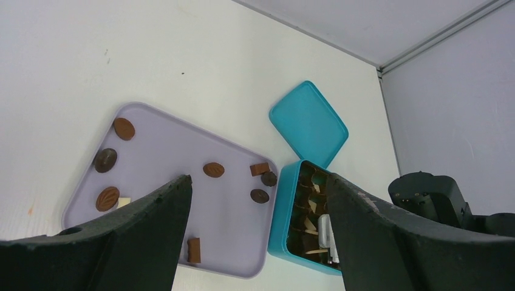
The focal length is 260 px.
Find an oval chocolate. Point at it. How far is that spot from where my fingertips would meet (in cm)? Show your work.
Where the fingertips would meet: at (258, 179), depth ≈ 14.9 cm
Oval chocolate: at (104, 162), depth ≈ 35.8 cm
Forward = object depth - fingertip depth = 35.8 - 14.9 = 20.9 cm
Right of the fingertips ≈ -21.4 cm
Down from the fingertips ≈ 0.3 cm
Total distance = sqrt(forward^2 + right^2 + down^2) = sqrt(20.9^2 + (-21.4)^2 + 0.3^2) = 29.9 cm
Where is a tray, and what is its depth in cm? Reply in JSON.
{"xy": [169, 151], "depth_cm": 42.9}
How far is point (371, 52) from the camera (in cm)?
86.9
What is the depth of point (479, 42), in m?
0.713
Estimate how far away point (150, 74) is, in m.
0.455
